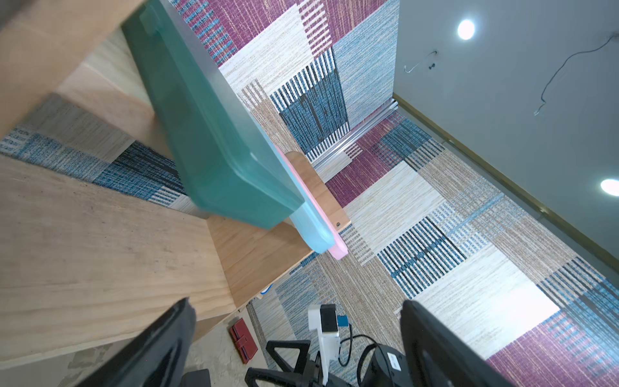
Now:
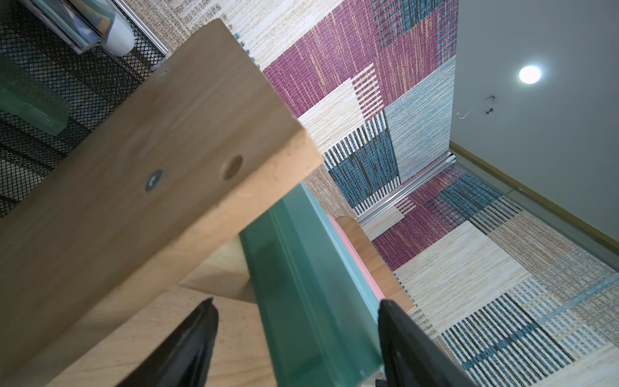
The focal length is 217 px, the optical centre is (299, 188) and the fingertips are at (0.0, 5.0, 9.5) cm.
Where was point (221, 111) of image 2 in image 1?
out of view
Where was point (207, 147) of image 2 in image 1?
out of view
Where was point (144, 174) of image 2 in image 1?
out of view
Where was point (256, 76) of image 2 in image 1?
out of view
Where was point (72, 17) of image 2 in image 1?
out of view
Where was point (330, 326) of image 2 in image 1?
[229, 128]
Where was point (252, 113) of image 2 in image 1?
out of view
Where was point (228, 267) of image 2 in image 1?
[120, 87]
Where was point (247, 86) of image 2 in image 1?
out of view
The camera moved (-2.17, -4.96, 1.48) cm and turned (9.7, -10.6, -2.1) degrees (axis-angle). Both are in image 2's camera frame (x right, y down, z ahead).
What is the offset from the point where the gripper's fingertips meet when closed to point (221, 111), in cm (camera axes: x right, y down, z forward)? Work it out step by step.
Same point in image 1: out of view, so can't triangulate
Depth by eye ≈ 8.8 cm
Right of the camera ≈ -3.2 cm
Down from the camera ≈ -2.9 cm
From the fingertips = (right, down, depth) − fingertips = (-3.2, -2.9, 8.8) − (0.0, 5.0, 9.5) = (-3.2, -7.9, -0.7) cm
Would the fingertips close on that exact spot? no
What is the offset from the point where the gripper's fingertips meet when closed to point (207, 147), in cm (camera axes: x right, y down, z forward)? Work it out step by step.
Same point in image 1: out of view, so can't triangulate
Depth by eye ≈ 8.0 cm
Right of the camera = (x − centre x) × depth ÷ focal length = (207 − 299) × 8.0 ÷ 217 = -3.4 cm
Down from the camera = (y − centre y) × depth ÷ focal length = (147 − 188) × 8.0 ÷ 217 = -1.5 cm
From the fingertips = (right, down, depth) − fingertips = (-3.4, -1.5, 8.0) − (0.0, 5.0, 9.5) = (-3.4, -6.5, -1.5) cm
Would the fingertips close on that exact spot? no
